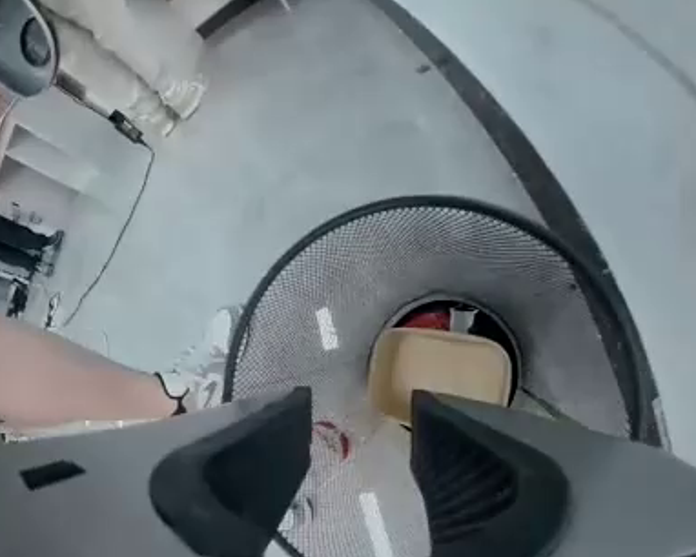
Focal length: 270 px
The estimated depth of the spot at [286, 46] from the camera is 0.760m.
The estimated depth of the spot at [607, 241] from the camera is 0.214m.
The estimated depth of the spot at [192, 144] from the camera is 0.810m.
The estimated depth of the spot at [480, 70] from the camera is 0.316m.
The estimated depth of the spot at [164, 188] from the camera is 0.806m.
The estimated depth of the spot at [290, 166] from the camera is 0.578m.
